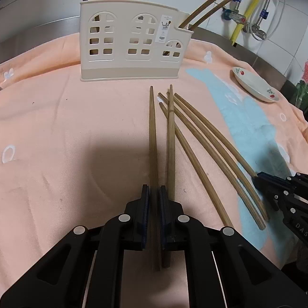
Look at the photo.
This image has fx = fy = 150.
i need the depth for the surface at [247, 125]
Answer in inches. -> 9.0
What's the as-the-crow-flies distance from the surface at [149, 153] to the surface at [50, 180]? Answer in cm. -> 10.4
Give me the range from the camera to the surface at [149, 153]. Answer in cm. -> 15.0
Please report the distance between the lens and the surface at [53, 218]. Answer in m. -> 0.093
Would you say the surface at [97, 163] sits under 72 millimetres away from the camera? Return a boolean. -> false
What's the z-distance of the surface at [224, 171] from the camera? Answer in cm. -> 15.6
